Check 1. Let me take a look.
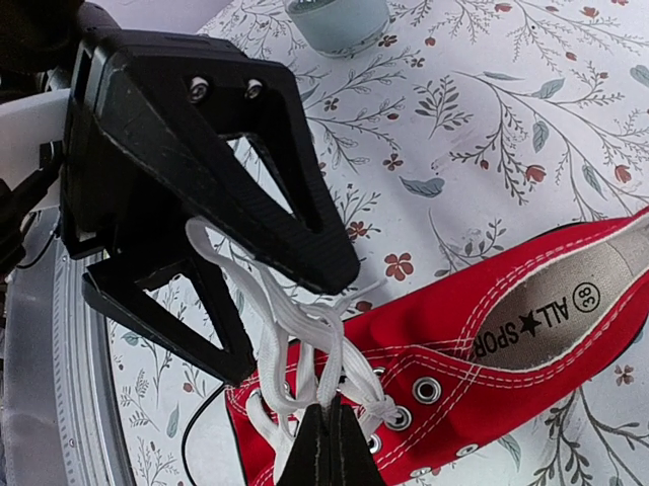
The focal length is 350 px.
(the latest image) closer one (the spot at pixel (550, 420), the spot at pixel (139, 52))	The spot at pixel (139, 52)
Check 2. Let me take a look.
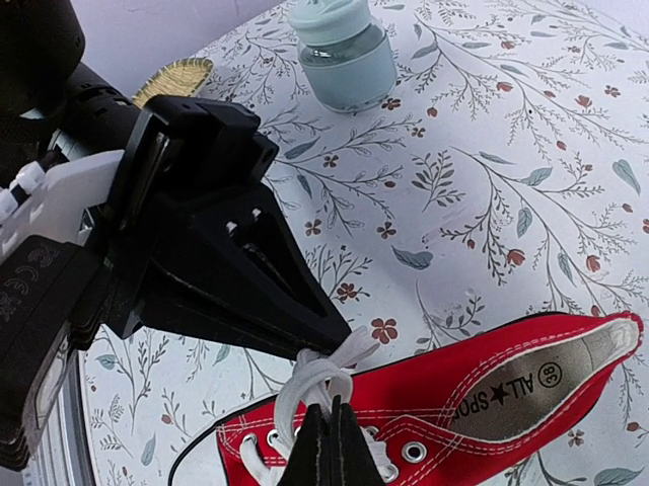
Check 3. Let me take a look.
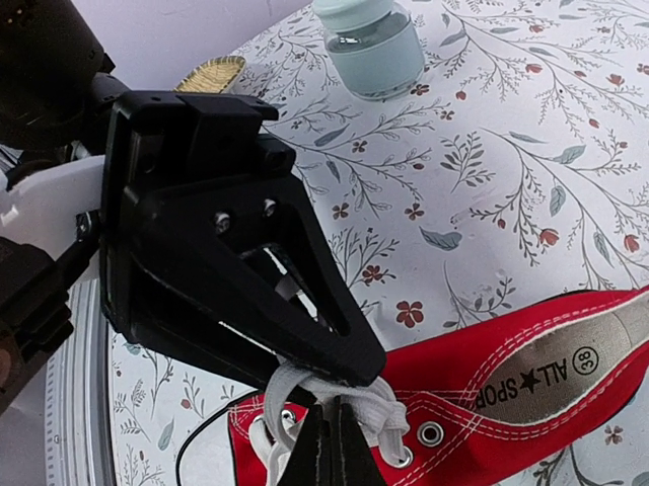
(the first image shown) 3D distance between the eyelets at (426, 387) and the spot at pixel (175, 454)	0.212 m
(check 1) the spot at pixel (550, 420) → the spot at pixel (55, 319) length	0.556 m
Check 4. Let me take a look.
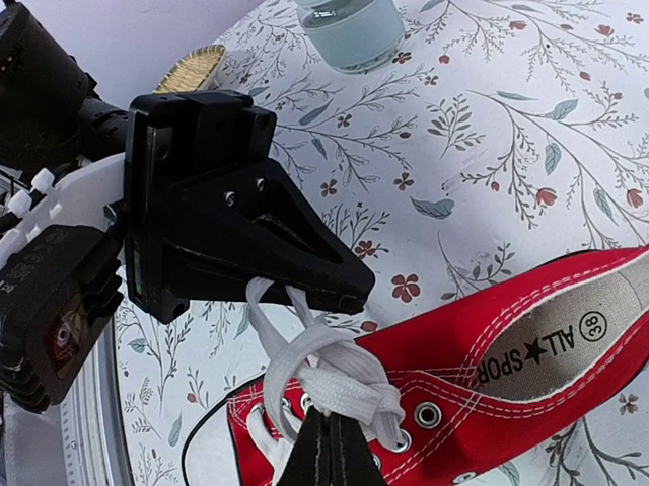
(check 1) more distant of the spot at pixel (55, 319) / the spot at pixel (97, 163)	The spot at pixel (55, 319)
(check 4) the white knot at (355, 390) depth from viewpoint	0.088 m
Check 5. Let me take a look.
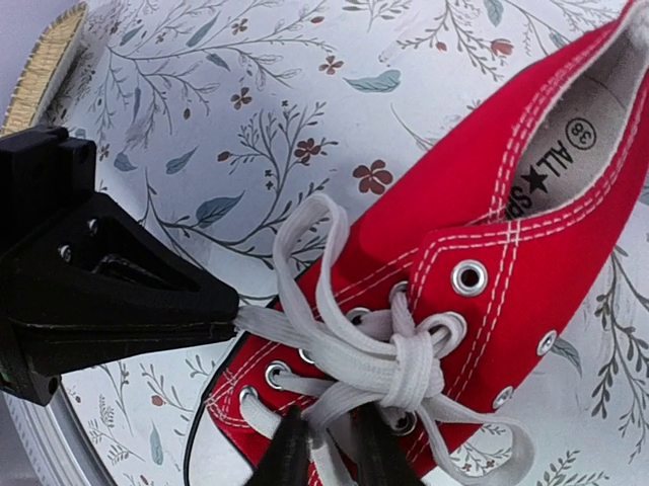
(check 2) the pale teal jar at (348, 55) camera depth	0.244 m
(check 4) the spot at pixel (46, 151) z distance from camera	0.123 m
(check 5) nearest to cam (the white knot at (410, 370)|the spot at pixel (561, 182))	The white knot at (410, 370)
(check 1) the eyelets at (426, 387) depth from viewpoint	0.105 m
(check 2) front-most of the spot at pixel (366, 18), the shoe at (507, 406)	The shoe at (507, 406)
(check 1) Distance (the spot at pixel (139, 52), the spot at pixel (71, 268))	0.476 m
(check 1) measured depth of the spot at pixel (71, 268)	0.406 m
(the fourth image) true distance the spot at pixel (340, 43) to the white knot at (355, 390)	0.252 m
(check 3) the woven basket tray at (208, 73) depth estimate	0.469 m
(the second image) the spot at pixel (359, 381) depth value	0.149 m
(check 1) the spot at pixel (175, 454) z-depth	0.209 m
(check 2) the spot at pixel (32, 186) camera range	0.062 m
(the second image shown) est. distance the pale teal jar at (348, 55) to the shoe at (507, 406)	0.259 m
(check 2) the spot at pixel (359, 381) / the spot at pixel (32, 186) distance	0.145 m
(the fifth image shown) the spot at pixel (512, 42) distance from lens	0.133 m
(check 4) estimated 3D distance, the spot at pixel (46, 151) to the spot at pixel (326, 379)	0.160 m
